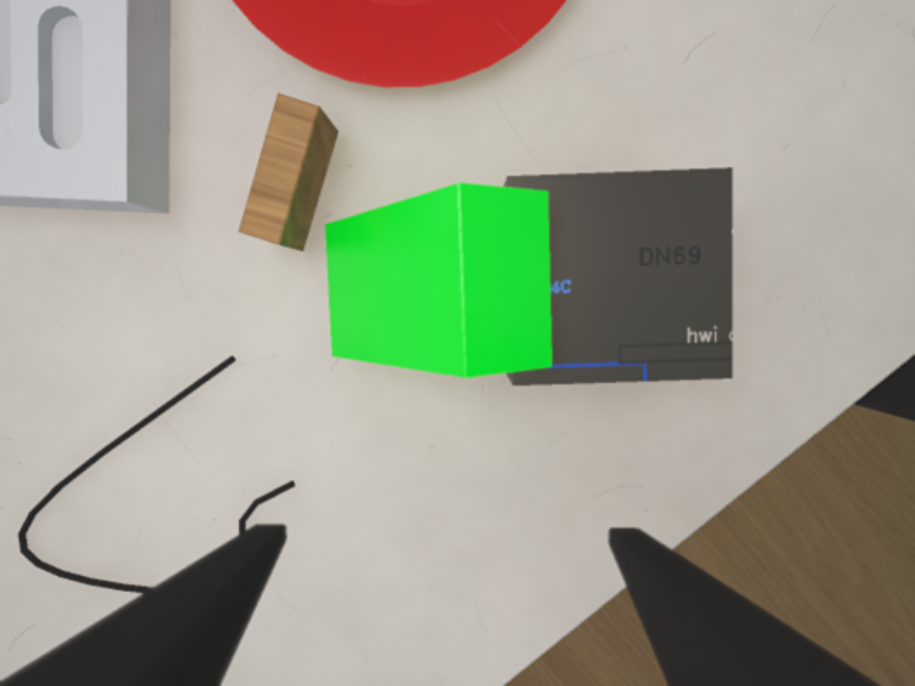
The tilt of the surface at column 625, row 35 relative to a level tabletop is 0°.
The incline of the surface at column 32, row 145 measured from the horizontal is 0°.
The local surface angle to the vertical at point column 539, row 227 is 54°.
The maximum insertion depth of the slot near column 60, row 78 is 1.0 cm.
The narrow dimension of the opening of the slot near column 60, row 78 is 2.1 cm.
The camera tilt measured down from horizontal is 85°.
